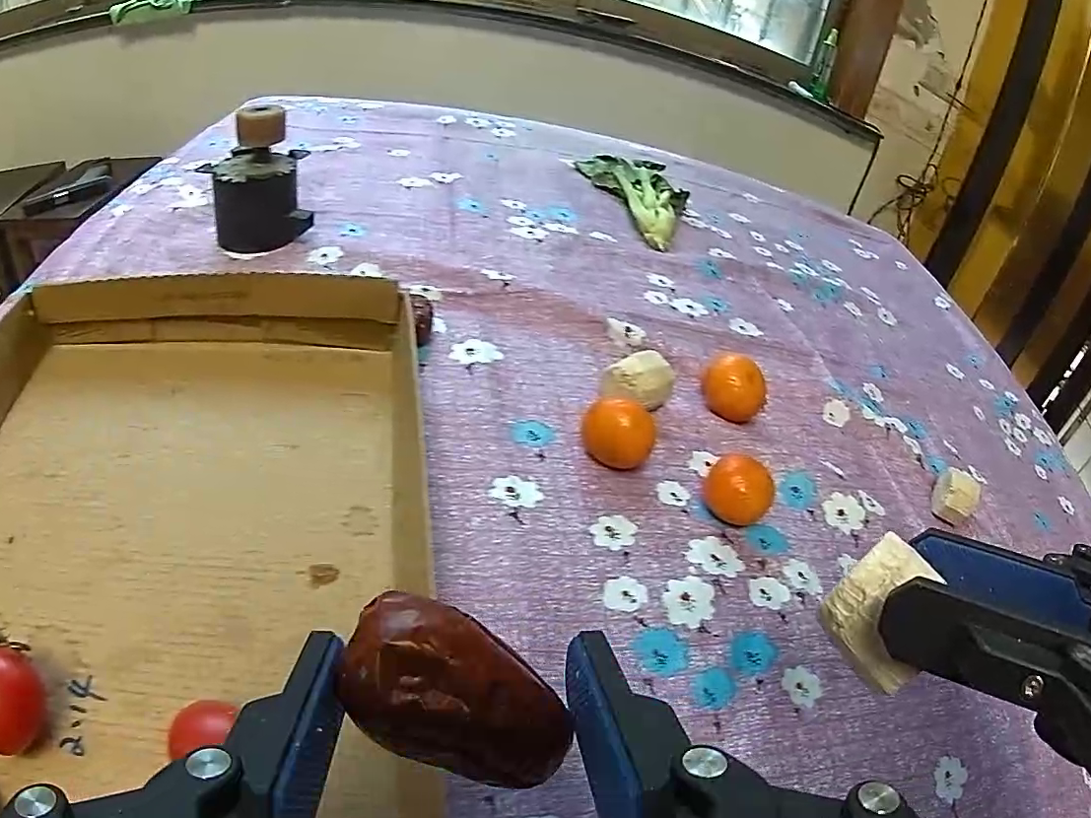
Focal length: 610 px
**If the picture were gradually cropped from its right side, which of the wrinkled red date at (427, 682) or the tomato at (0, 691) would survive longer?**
the tomato

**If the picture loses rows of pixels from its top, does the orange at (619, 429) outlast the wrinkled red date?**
no

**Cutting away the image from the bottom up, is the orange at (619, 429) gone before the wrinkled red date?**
no

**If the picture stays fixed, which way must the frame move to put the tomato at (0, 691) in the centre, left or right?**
left

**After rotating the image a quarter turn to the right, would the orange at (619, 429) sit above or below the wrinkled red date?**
below

